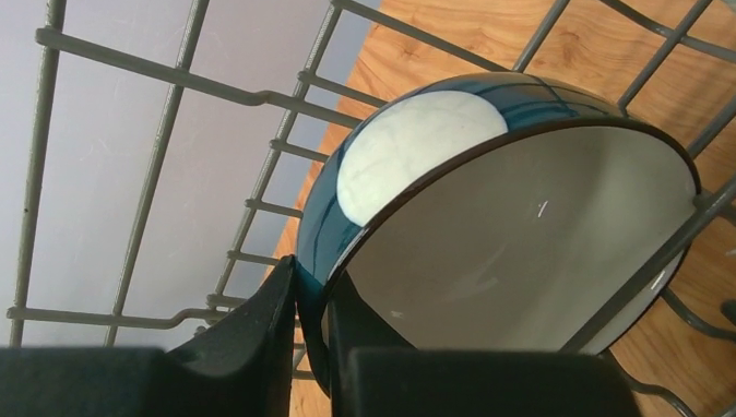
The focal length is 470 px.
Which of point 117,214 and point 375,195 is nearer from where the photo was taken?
point 375,195

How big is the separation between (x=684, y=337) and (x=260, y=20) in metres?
0.509

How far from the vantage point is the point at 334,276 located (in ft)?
0.364

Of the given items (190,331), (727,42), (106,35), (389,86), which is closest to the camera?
(727,42)

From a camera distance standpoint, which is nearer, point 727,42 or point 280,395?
point 280,395

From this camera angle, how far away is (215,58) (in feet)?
1.793

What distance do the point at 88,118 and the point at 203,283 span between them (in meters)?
0.288

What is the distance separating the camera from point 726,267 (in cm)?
18.9

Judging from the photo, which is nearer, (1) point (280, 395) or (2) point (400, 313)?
(1) point (280, 395)

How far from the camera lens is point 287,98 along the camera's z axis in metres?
0.169

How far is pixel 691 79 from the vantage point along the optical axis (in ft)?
0.713

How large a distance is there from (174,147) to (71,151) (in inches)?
4.70

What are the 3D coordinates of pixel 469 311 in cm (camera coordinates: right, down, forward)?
(3.8, 3.9, 17.9)

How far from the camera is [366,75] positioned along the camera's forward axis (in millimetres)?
504

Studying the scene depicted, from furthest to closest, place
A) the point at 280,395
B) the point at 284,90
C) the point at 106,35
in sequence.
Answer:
1. the point at 284,90
2. the point at 106,35
3. the point at 280,395

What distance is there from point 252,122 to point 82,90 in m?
0.199

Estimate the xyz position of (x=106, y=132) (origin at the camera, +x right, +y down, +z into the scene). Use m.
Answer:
(-0.318, -0.092, 0.546)

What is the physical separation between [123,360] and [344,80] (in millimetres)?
590

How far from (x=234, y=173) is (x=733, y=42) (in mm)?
534

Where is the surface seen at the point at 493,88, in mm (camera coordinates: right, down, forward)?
(32, -31, 123)

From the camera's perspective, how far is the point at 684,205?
0.137m

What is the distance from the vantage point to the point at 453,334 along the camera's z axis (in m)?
0.178

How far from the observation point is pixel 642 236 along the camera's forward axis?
153 millimetres
